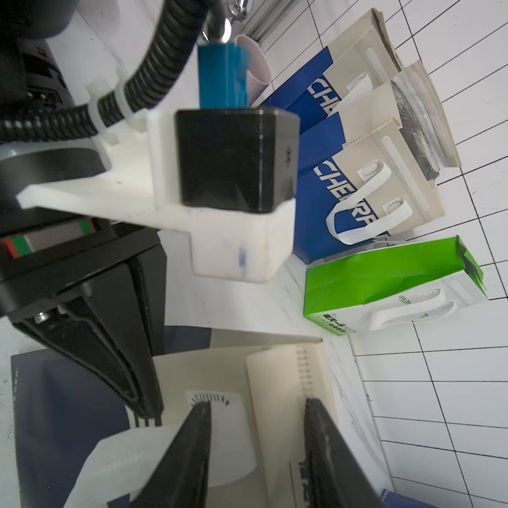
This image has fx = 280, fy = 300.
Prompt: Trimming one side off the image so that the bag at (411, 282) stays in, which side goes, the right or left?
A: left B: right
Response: A

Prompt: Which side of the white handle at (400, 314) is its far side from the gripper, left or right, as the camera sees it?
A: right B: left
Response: A

